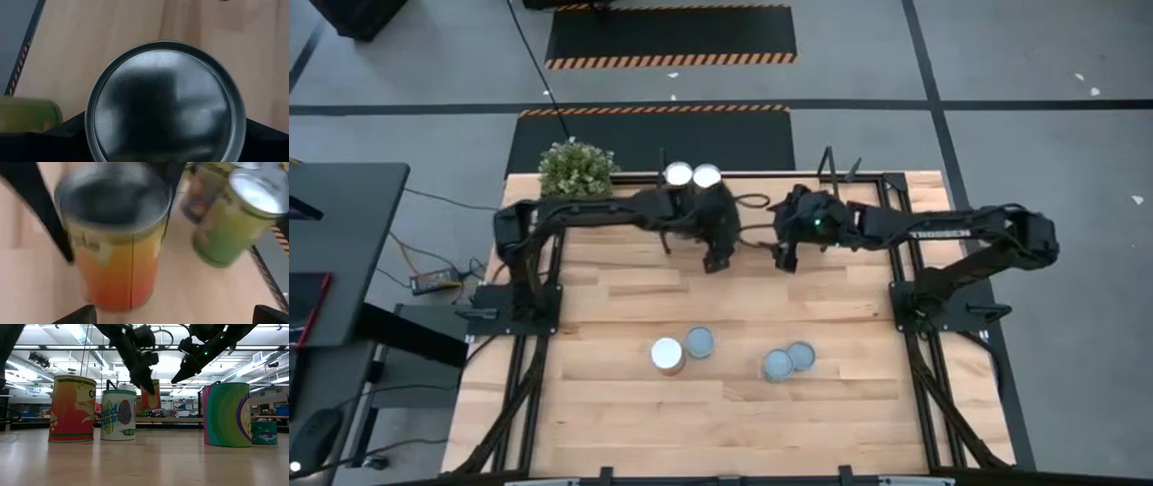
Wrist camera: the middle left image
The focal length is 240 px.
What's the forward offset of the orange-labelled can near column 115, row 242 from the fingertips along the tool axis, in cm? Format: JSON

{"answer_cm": 3.9}

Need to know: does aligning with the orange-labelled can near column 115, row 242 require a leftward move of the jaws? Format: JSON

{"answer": true}

